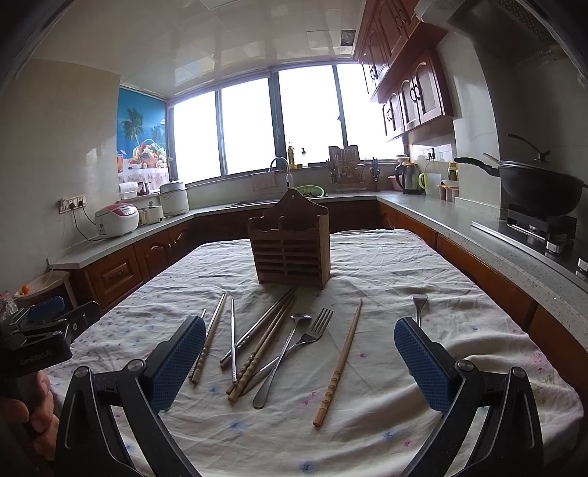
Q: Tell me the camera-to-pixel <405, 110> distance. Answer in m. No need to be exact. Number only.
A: 1.2
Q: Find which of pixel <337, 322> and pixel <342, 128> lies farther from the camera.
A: pixel <342, 128>
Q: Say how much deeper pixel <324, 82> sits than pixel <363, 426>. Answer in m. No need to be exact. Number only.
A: 1.7
